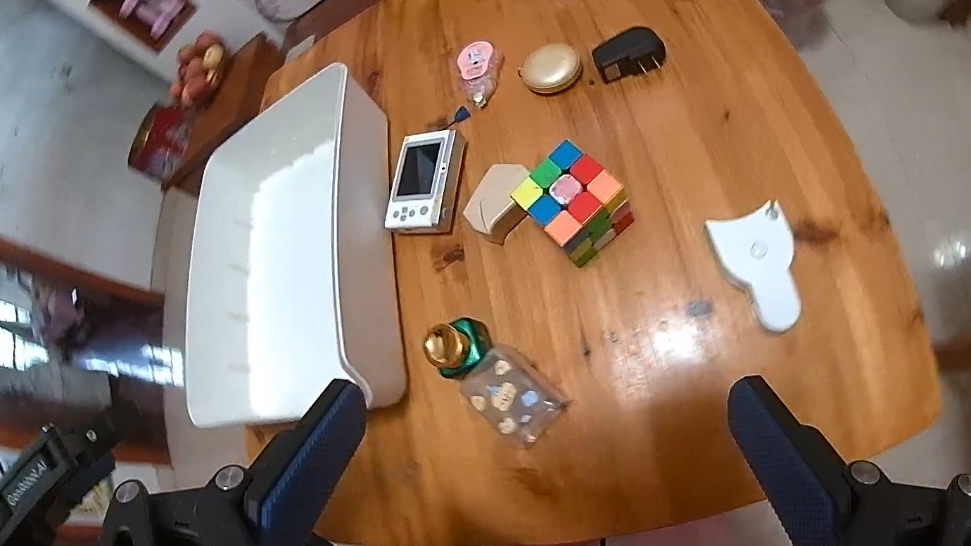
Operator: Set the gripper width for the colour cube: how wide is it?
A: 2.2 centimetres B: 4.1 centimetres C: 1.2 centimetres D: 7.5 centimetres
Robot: D
